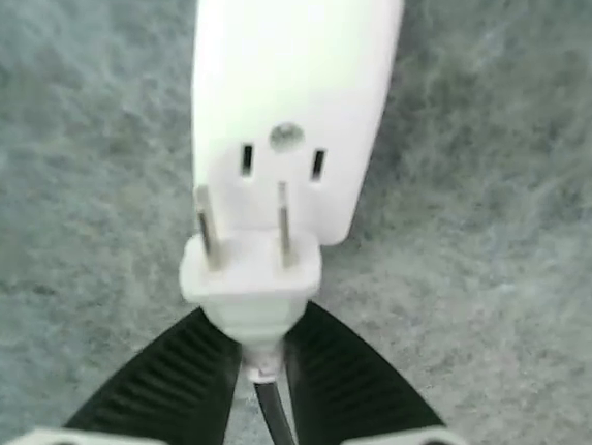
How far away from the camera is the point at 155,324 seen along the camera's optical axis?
5.30 inches

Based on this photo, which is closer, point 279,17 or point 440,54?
point 279,17

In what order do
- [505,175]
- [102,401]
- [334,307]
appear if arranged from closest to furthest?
[102,401] < [505,175] < [334,307]

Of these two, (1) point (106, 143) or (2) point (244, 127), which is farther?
(1) point (106, 143)

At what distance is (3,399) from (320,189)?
14.0 cm

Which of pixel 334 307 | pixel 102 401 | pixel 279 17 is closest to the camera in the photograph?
pixel 279 17

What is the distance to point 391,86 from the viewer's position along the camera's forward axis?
0.300 ft

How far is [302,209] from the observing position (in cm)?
8.5

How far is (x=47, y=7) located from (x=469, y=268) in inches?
4.48

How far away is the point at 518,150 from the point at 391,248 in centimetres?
3.8

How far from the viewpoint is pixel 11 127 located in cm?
9.2

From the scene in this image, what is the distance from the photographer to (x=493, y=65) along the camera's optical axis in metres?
0.090

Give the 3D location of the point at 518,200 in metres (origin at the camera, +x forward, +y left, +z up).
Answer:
(0.113, -0.054, 0.005)

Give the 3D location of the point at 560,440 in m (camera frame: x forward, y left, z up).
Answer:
(0.205, -0.117, -0.096)

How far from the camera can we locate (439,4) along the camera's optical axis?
0.268 ft

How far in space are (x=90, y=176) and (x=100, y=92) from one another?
0.020 m

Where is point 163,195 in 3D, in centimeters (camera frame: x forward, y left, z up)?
(10.5, 3.0, 0.6)

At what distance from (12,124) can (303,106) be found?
2.35 inches

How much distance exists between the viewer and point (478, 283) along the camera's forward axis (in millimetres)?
133

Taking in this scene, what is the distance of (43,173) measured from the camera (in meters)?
0.099

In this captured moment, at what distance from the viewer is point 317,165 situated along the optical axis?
80 mm

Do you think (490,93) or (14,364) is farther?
(14,364)

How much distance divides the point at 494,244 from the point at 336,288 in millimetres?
44
